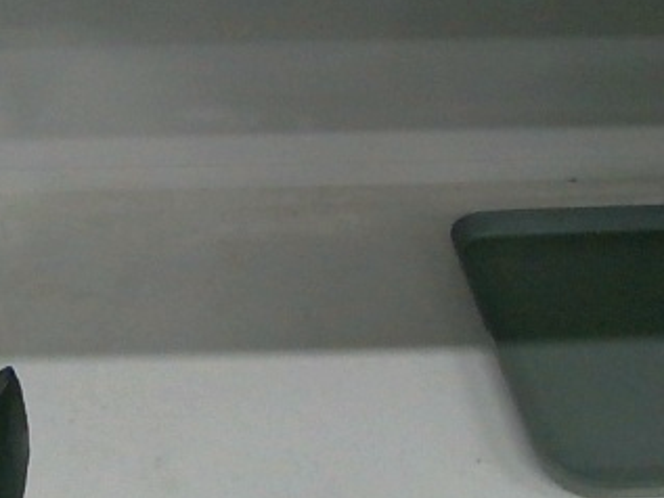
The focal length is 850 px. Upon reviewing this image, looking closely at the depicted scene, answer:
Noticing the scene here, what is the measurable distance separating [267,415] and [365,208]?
0.230 m

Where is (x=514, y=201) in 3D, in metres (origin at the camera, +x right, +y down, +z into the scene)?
(0.138, -0.037, 0.655)

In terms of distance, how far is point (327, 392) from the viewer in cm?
47.6

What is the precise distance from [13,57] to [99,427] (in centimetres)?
33.7

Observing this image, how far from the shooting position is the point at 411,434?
17.72 inches

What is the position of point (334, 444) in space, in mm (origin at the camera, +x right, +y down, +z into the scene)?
(1, 100, 444)

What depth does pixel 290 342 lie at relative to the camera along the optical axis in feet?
1.684

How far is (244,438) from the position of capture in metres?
0.446

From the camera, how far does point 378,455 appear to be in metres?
0.437

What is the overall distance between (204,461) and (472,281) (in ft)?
0.732

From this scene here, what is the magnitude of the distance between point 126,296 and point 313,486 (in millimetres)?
203

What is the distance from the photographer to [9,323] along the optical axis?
529 mm

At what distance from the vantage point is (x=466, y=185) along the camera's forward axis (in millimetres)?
681

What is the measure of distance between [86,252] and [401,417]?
0.261 metres

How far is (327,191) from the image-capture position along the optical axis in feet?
2.183

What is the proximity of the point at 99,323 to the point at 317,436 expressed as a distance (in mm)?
169

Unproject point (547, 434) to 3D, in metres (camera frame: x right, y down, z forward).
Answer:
(0.110, 0.095, 0.447)

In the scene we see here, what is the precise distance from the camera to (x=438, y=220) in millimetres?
633
